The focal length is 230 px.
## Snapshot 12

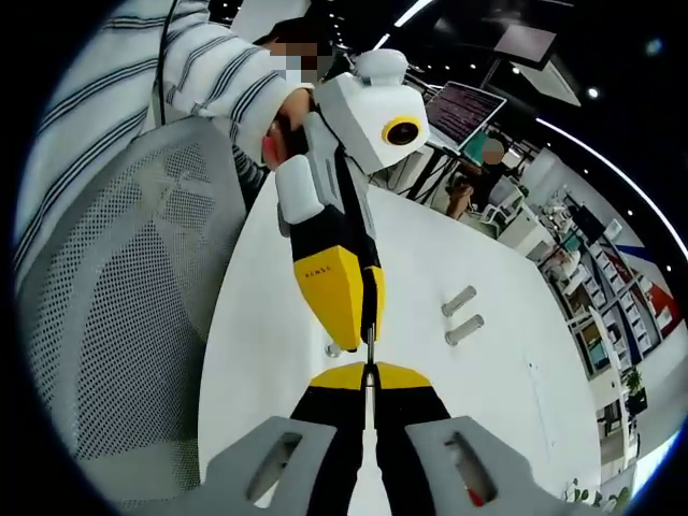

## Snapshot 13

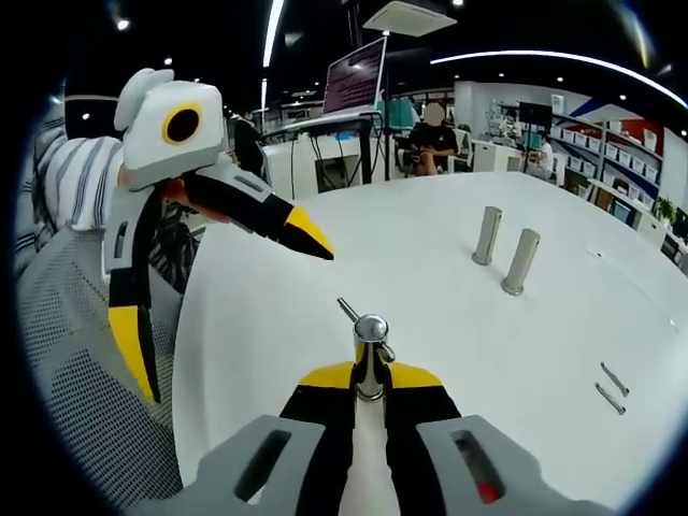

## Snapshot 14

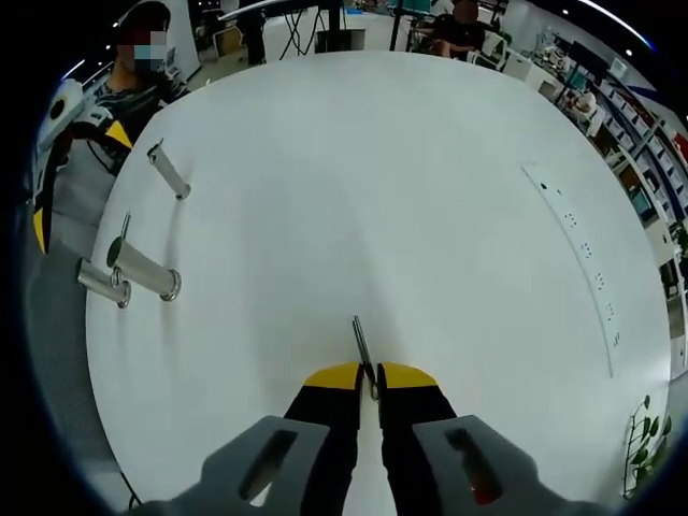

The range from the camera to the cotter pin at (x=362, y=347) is 129 mm.
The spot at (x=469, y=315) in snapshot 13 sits 173 mm from the camera.
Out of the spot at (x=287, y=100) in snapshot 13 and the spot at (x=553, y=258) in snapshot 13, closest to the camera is the spot at (x=553, y=258) in snapshot 13.
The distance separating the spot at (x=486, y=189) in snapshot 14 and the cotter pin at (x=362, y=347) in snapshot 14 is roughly 181 mm.
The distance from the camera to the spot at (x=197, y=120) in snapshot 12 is 164 mm.
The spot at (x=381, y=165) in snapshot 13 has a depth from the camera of 1944 mm.
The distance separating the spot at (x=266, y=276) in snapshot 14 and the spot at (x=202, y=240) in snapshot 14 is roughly 70 mm.
